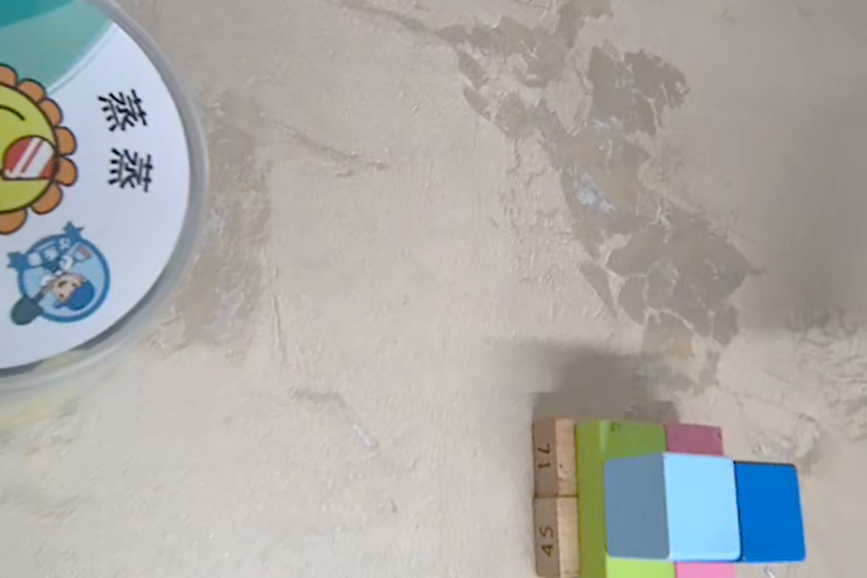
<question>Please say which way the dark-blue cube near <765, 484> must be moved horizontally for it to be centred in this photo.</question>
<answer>left</answer>
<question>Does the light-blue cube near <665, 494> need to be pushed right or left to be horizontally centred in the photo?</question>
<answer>left</answer>
